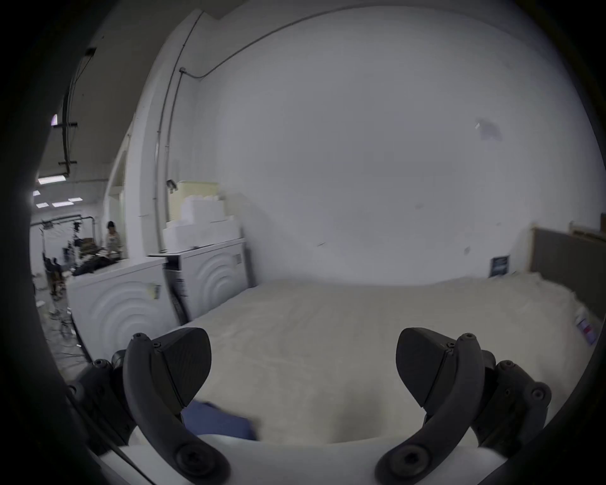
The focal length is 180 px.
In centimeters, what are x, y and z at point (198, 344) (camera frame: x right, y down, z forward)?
(-5.5, 5.3, 7.4)

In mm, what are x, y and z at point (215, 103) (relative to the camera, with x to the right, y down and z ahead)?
(-999, -1577, 1449)

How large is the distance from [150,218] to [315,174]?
1560 mm

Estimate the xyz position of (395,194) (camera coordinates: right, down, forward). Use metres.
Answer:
(0.558, -0.295, 0.967)

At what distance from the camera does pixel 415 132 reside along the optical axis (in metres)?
0.834

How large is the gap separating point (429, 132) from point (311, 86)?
92.3 cm

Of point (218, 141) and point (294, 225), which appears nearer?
point (294, 225)

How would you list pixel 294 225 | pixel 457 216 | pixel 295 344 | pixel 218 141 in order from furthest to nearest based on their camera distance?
pixel 218 141 > pixel 294 225 > pixel 457 216 > pixel 295 344

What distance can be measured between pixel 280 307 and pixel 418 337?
2.872 ft

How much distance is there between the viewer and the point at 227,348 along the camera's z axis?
549 mm

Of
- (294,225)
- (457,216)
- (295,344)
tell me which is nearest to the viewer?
(295,344)

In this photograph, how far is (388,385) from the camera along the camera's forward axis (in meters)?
0.332

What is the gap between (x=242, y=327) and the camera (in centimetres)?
69.2

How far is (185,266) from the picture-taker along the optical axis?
85.7 centimetres

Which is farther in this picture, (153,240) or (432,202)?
(153,240)

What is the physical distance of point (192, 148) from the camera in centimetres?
165.9

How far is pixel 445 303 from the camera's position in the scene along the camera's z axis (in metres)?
0.638

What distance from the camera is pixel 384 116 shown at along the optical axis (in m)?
0.890

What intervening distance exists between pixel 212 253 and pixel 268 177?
69.8 cm

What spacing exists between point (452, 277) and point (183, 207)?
1.794 meters

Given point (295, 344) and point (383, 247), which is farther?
point (383, 247)

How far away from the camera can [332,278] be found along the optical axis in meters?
1.214

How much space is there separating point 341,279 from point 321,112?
3.920 feet
